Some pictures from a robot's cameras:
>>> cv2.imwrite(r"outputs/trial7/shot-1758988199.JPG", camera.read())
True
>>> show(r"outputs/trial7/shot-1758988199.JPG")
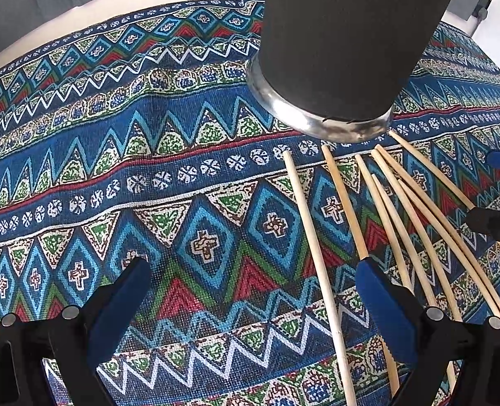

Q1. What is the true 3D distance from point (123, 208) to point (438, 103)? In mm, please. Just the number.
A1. 283

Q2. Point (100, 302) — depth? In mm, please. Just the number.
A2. 73

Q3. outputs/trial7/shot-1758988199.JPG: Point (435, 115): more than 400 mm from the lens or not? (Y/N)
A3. N

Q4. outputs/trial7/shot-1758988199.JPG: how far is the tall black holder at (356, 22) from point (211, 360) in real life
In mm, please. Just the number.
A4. 169

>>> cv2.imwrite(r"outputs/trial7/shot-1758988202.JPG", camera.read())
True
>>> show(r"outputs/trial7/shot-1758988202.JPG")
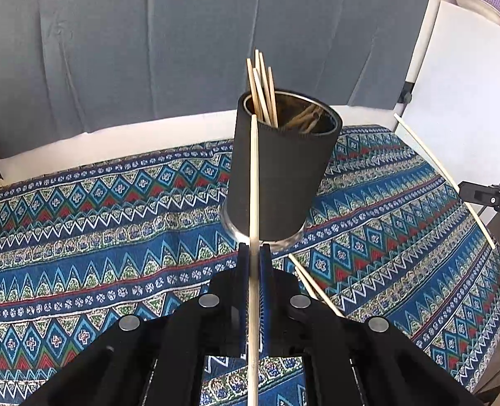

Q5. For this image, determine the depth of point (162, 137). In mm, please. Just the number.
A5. 509

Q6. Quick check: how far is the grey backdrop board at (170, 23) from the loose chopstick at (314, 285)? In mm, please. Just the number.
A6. 465

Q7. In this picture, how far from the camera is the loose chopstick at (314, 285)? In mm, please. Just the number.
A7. 284

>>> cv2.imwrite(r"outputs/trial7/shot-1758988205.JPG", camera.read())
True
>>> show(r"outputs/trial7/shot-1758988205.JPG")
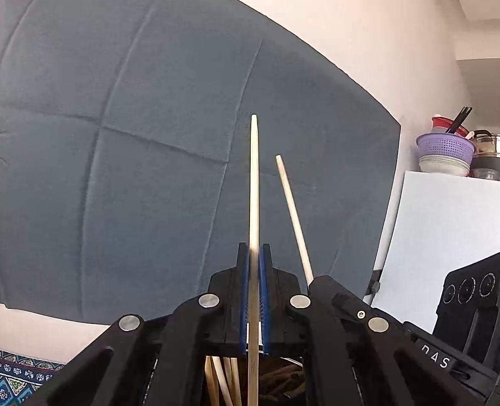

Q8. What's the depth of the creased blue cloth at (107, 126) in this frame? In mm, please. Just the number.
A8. 299

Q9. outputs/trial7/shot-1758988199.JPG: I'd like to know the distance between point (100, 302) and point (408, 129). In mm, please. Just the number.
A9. 221

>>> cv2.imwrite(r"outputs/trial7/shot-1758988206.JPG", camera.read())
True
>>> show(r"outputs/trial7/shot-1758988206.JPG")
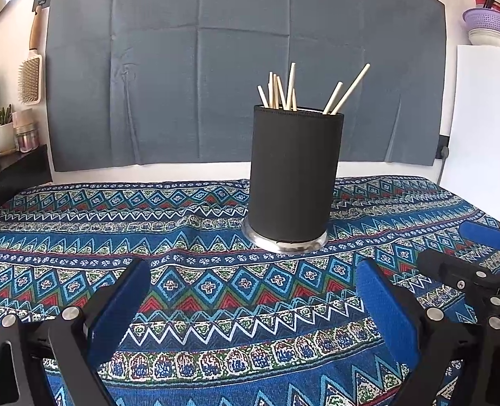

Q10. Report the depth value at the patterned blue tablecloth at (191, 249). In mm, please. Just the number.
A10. 290

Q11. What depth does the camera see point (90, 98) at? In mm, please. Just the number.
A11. 456

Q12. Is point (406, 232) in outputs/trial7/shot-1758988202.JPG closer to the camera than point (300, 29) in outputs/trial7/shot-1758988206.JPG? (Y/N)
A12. Y

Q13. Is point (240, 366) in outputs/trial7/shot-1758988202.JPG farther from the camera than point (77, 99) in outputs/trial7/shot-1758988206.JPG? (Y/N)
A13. N

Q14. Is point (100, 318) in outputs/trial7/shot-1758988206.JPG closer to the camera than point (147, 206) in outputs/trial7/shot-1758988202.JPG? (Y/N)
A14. Y

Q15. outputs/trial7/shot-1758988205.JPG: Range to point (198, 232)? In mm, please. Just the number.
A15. 401

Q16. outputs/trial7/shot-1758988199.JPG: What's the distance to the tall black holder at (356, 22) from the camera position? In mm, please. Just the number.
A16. 86

